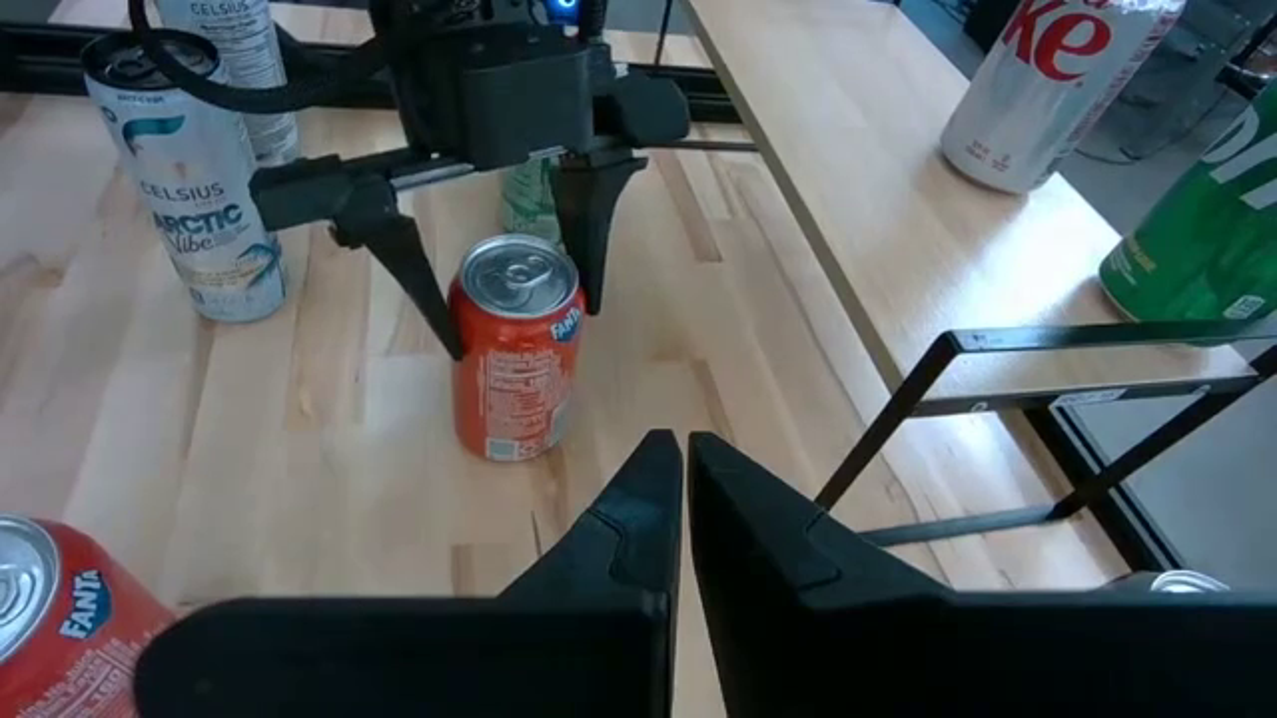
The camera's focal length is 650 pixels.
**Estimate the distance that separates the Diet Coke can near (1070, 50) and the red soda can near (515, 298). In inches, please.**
11.4 inches

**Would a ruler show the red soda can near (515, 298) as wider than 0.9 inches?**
Yep

